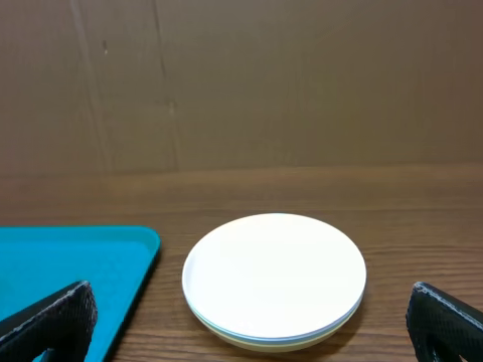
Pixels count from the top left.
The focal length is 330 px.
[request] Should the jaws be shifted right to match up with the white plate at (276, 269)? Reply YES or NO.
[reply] YES
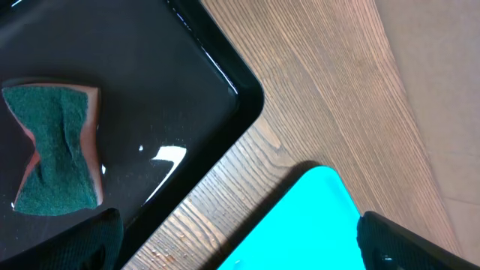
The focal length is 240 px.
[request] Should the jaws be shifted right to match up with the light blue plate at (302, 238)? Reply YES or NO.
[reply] YES
